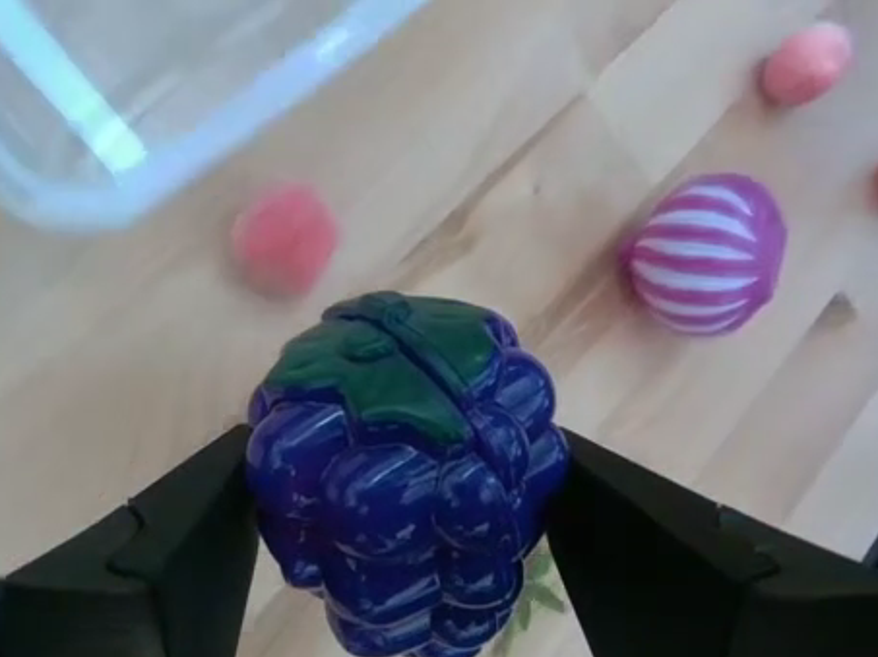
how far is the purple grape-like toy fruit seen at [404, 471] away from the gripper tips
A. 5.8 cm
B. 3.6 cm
B
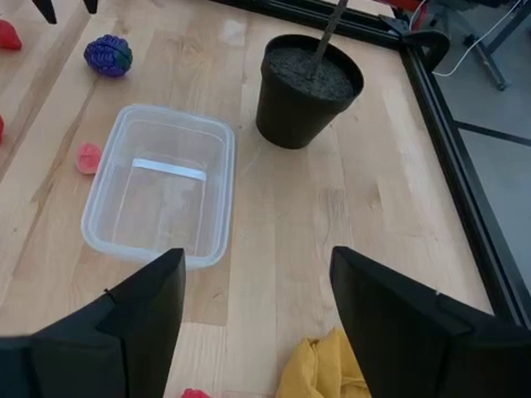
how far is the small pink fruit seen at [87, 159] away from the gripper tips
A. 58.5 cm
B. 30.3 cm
B
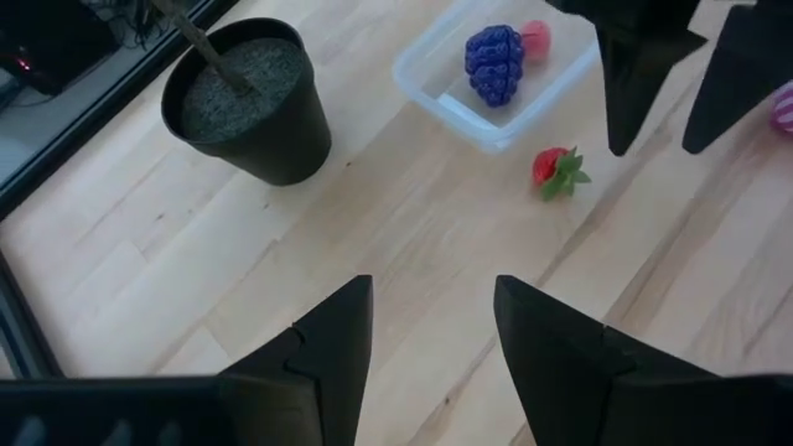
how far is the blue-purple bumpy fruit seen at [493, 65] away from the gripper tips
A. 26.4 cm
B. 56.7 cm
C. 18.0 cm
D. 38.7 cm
A
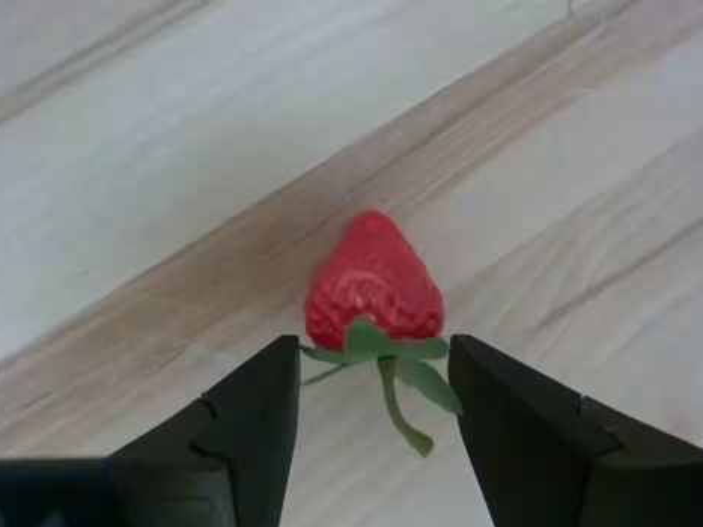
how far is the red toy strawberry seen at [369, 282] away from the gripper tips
1.9 cm.
